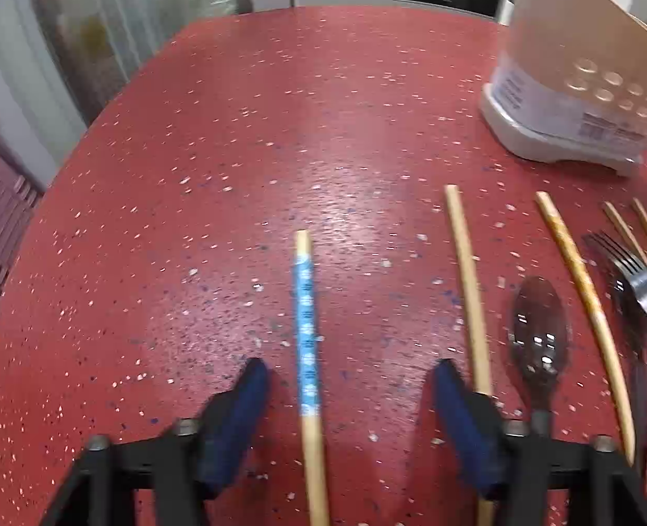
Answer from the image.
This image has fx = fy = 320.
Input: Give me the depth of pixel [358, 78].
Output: 240 mm
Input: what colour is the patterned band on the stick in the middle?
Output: blue and white
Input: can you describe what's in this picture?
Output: a two-fingered gripper is over a speckled red table with some thin sticks, a dark spoon, a fork and part of a plastic container on it.
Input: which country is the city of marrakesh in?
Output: morocco
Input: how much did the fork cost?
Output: can't tell from the photo
